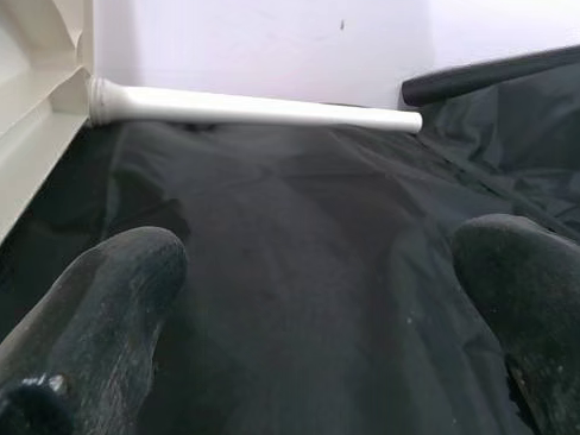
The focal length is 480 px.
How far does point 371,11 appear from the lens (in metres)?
0.586

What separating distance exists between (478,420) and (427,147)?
339 millimetres

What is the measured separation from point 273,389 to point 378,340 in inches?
2.09

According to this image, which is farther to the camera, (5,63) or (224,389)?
(5,63)

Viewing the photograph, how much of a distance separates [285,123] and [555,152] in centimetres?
24.5

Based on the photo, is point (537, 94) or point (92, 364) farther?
point (537, 94)

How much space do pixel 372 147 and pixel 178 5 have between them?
0.286 m

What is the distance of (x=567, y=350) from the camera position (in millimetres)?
69

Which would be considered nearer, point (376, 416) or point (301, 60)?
point (376, 416)

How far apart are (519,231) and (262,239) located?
0.196 m

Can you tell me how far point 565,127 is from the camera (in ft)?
1.425

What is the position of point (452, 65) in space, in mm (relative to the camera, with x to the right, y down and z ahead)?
(216, -203, 638)

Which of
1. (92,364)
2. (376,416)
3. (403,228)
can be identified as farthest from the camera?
(403,228)

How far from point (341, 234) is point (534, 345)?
8.16 inches

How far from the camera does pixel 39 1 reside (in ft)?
0.945

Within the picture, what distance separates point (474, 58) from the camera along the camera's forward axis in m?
0.639

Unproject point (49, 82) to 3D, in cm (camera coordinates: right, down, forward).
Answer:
(-17.4, -9.8, 34.1)

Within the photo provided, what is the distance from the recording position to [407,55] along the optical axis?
2.027 ft

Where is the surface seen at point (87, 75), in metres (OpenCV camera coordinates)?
(-0.170, -0.119, 0.396)

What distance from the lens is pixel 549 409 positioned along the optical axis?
73 mm

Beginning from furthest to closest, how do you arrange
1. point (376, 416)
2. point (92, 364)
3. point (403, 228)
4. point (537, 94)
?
point (537, 94), point (403, 228), point (376, 416), point (92, 364)

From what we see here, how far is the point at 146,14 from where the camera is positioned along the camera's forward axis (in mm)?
536

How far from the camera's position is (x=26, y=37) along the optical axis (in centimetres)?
31.6
